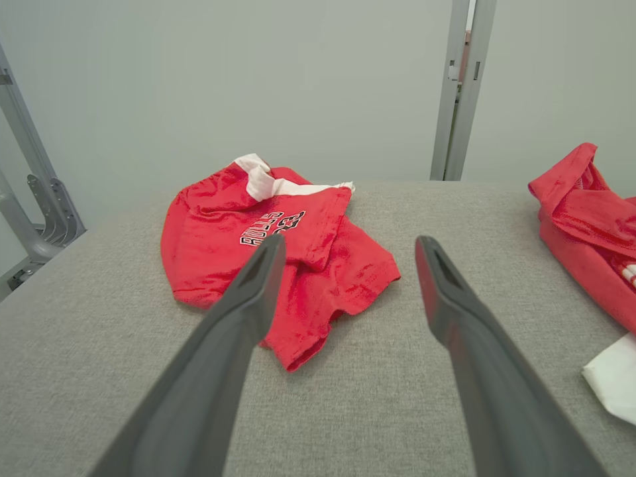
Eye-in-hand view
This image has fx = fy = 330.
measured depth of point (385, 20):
597 mm
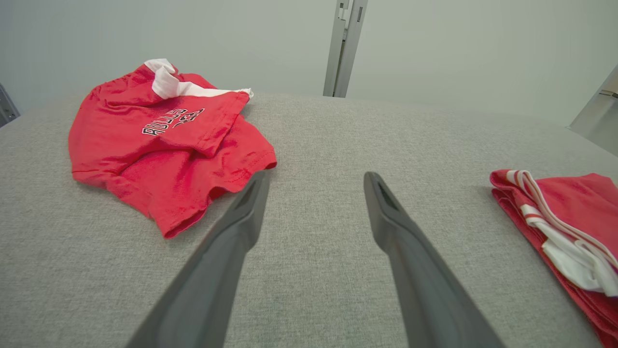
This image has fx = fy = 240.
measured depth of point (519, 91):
808 mm
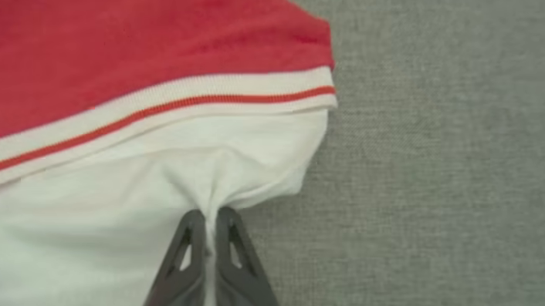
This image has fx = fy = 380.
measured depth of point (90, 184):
125 mm
